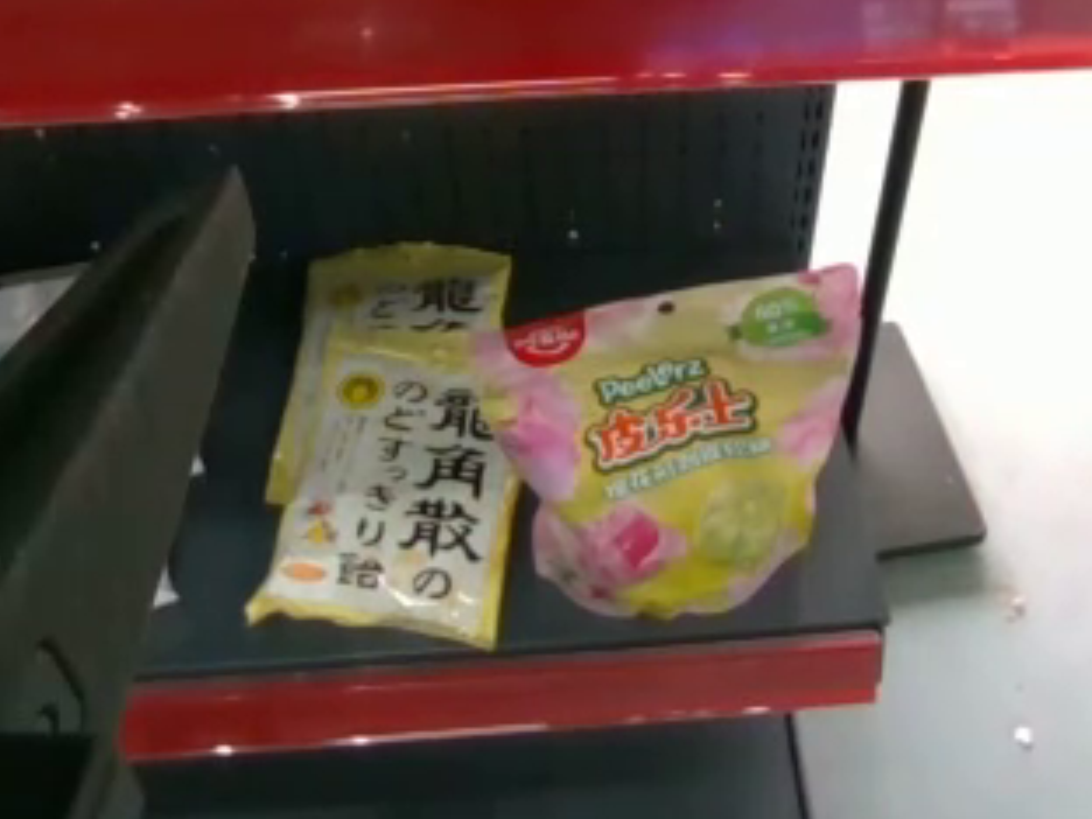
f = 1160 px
[INFO] width of the yellow packet at pixel (397, 516): 12 centimeters
[INFO] viewer distance to the yellow packet at pixel (397, 516): 64 centimeters
